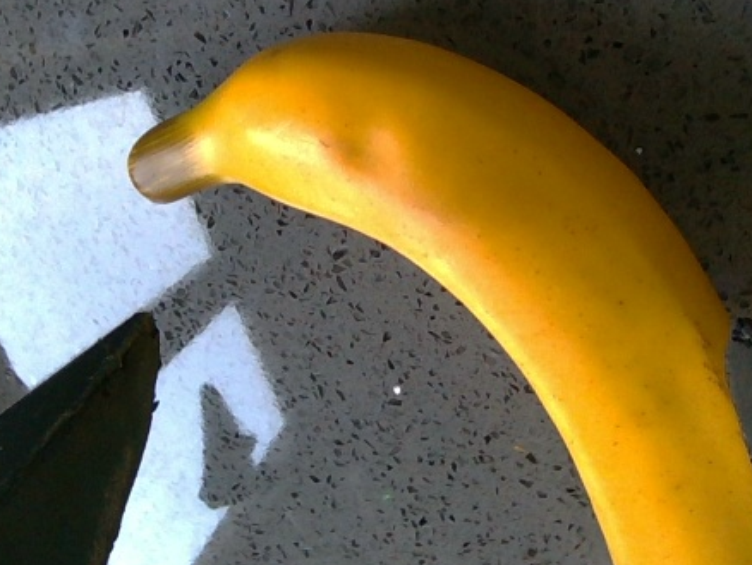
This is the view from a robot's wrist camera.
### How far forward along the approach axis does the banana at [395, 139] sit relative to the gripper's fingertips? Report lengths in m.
0.027

